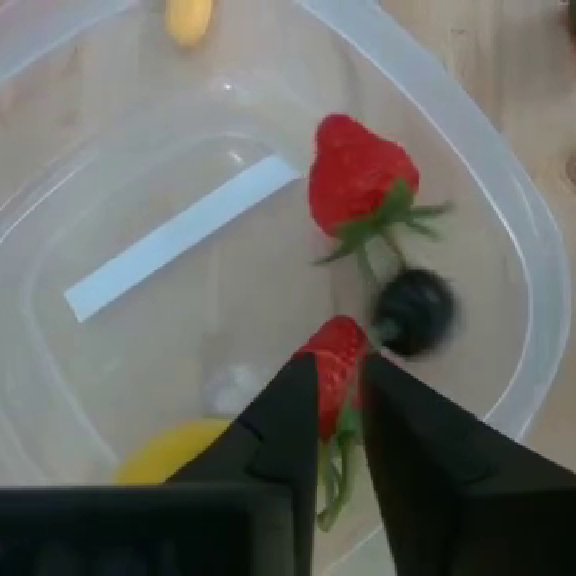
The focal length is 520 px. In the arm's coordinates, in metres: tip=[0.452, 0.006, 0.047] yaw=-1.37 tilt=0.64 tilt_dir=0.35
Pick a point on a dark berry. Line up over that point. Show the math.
Dark berry: pixel (416, 304)
Where the gripper would land: (357, 393)
Gap right in the image ≈ 0.018 m
Gap up in the image ≈ 0.022 m
Image right, in the arm's axes = (cos(yaw), sin(yaw)) = (cos(-1.37), sin(-1.37)) = (0.199, -0.980)
Image up, in the arm's axes = (-sin(yaw), cos(yaw)) = (0.980, 0.199)
Move = gap right * image right + gap up * image up = 0.018 * (0.199, -0.980) + 0.022 * (0.980, 0.199) = (0.025, -0.013) m
New position = tip + move = (0.452, 0.006) + (0.025, -0.013) = (0.477, -0.007) m
Length of the move = sqrt(0.025^2 + (-0.013)^2) = 0.028 m
Lined up to begin with (within 0.02 m)? 0.028 >= 0.02, so no
